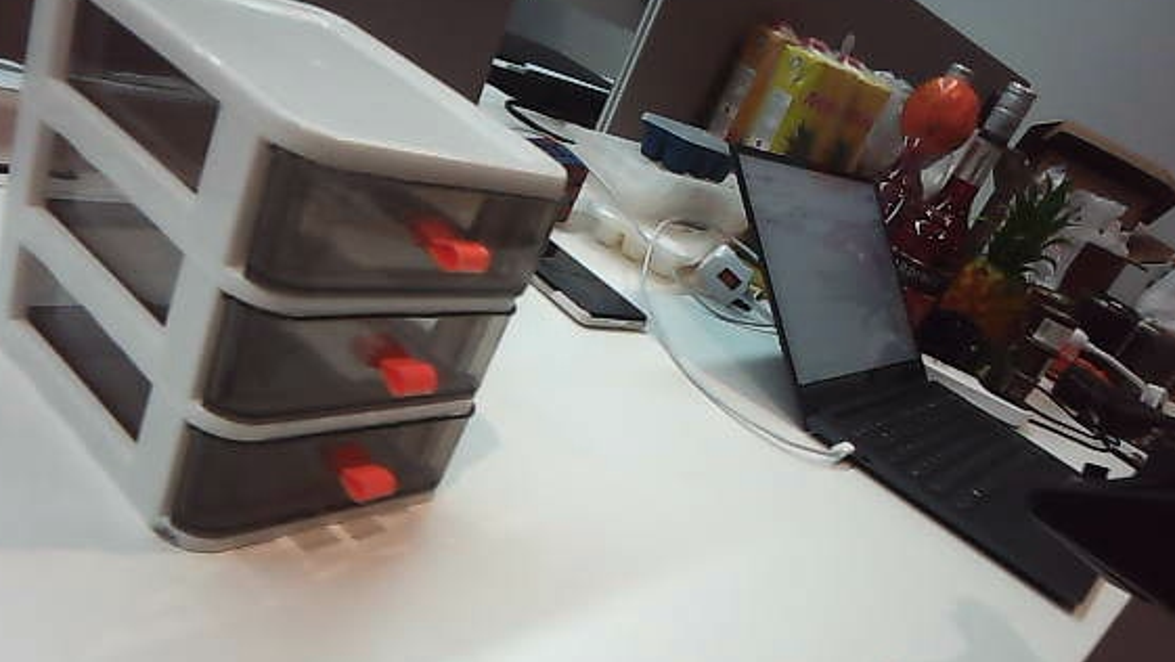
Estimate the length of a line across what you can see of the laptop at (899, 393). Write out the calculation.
True size ≈ 38.1 cm
Endpoints: (735, 160), (1038, 590)
Size in pixels = √((1038 - 735)² + (590 - 160)²) = 526 px
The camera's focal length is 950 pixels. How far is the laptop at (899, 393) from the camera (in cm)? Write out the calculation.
Depth = focal length × true size / size in pixels = 950 × 38.1 / 526 = 68.8 cm
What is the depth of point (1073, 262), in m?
1.590
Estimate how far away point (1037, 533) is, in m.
0.695
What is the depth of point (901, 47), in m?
1.273
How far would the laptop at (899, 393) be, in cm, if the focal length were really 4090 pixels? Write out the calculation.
Depth = focal length × true size / size in pixels = 4090 × 38.1 / 526 = 296.3 cm
